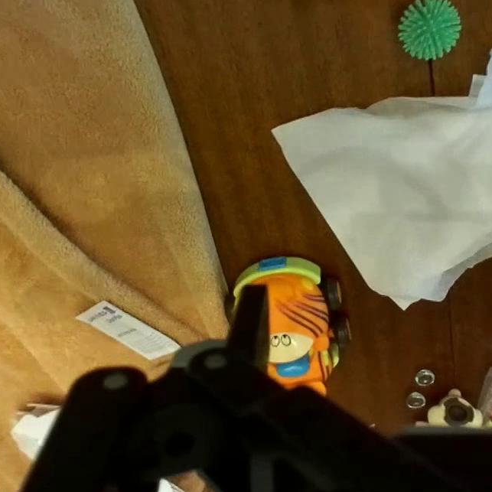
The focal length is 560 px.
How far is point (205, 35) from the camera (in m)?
0.38
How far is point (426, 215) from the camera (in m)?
0.45
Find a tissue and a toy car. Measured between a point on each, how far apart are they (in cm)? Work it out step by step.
Tissue: pixel (437, 174), depth ≈ 42.8 cm
Toy car: pixel (307, 326), depth ≈ 43.9 cm
Offset in the image plane ≈ 15.3 cm
Depth offset = 43.9 - 42.8 = 1.1 cm
Distance = sqrt(offset in the image plane^2 + depth offset^2) = sqrt(15.3^2 + 1.1^2) = 15.3 cm
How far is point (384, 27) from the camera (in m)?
0.38
